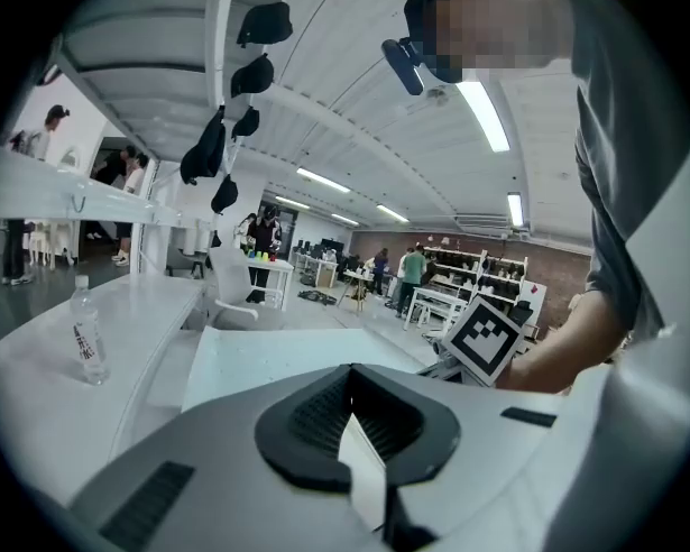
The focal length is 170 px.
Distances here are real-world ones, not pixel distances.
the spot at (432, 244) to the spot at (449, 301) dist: 2.53 m.
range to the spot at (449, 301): 2.23 m.
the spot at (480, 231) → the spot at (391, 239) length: 2.40 m.
